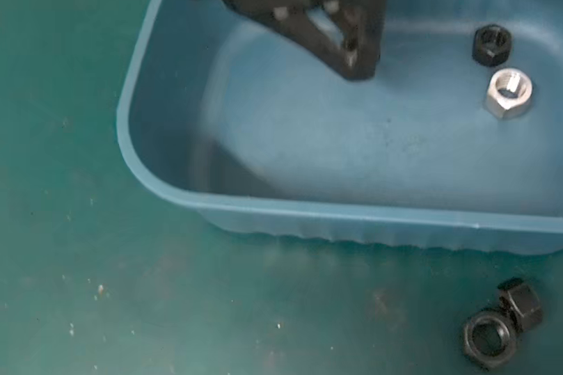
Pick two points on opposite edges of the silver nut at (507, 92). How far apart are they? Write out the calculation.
Actual size ~ 3.0 cm
Edge pixels: (491, 112), (523, 73)
Size in pixels = sqrt((523 - 491)**2 + (112 - 73)**2) = 50 px
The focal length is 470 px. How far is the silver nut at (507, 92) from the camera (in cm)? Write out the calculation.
Depth = focal length * actual size / size in pixels = 470 * 3.0 / 50 = 28.2 cm
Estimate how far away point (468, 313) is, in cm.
23.9
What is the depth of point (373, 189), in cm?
26.7
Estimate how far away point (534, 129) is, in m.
0.275
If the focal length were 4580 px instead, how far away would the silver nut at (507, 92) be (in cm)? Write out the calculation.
Depth = focal length * actual size / size in pixels = 4580 * 3.0 / 50 = 274.8 cm
